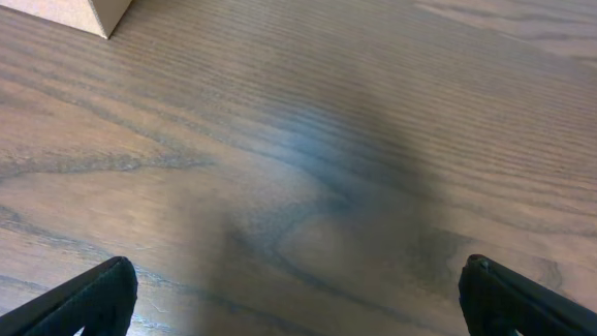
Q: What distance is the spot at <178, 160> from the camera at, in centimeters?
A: about 18.0 centimeters
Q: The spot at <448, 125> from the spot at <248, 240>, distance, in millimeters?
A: about 152 millimeters
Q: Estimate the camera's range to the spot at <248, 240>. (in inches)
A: about 6.8 inches
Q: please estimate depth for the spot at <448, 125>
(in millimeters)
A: about 225 millimeters
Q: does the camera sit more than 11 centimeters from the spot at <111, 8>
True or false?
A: true
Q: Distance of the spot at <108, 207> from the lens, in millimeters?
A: about 165 millimeters
